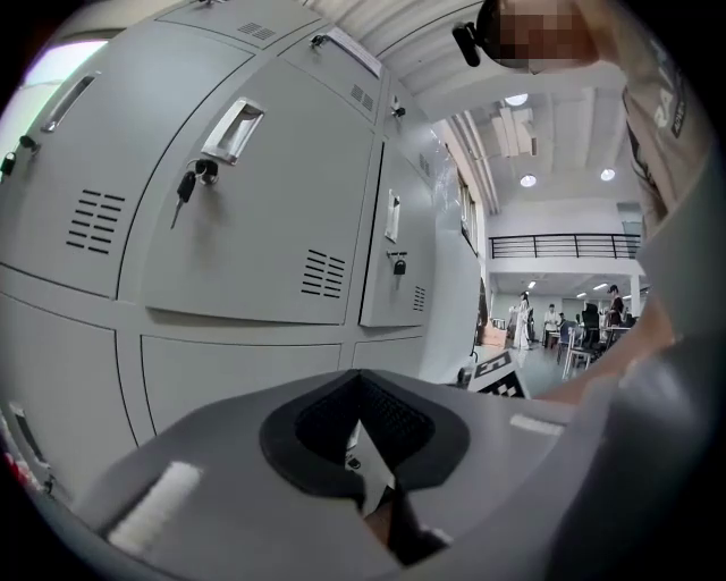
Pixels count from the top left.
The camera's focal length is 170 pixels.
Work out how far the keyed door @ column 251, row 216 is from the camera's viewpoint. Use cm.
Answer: Roughly 16.5 cm from the viewpoint.
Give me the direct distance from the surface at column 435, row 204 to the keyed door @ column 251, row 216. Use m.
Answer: Roughly 0.551 m in a straight line.
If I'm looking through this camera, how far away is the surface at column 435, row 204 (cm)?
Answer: It's about 51.8 cm away.
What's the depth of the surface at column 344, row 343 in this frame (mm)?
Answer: 274 mm.
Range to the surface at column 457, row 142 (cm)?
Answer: Estimated at 319.6 cm.
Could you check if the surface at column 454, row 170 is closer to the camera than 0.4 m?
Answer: no
